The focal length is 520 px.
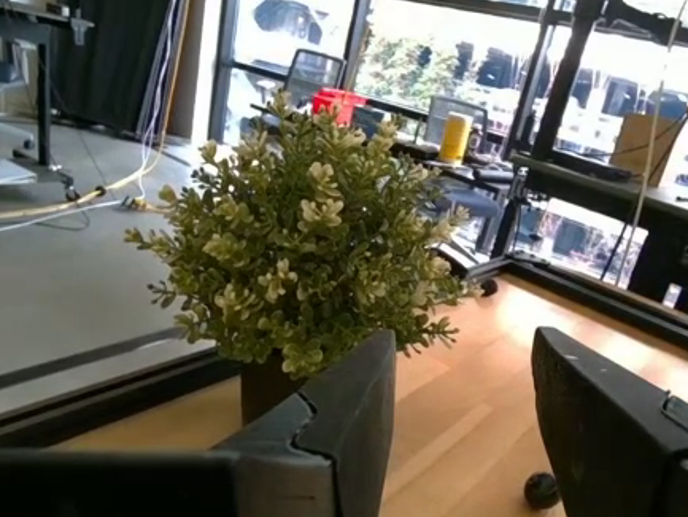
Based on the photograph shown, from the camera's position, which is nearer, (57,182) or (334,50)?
(57,182)

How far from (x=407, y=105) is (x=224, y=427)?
119.34 inches

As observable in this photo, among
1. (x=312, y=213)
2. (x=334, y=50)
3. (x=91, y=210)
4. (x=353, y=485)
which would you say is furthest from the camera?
(x=334, y=50)

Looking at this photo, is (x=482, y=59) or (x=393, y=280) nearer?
(x=393, y=280)

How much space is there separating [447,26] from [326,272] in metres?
3.08

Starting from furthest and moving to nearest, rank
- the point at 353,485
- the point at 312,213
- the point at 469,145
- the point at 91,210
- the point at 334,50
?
1. the point at 334,50
2. the point at 91,210
3. the point at 469,145
4. the point at 312,213
5. the point at 353,485

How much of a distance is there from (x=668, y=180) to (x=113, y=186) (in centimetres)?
255.7

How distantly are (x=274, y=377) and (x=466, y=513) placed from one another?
150 millimetres

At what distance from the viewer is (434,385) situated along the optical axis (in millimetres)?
451

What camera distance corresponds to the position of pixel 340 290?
0.27 metres

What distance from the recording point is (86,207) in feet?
8.66

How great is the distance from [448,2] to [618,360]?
2890mm

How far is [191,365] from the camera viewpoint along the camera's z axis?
394 millimetres

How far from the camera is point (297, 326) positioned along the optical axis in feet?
0.88

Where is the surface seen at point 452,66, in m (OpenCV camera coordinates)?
(0.641, -1.136, 2.991)

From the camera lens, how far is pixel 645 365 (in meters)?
0.56

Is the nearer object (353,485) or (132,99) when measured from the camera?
(353,485)

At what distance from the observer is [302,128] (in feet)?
0.97

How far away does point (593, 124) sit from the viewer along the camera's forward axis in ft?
8.46

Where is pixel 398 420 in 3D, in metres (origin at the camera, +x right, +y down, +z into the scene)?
(0.042, 0.125, 0.393)

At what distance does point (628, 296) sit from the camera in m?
0.71

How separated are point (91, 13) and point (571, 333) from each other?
339.0 cm

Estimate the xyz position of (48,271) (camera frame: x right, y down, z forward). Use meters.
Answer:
(-1.053, 0.047, 1.993)
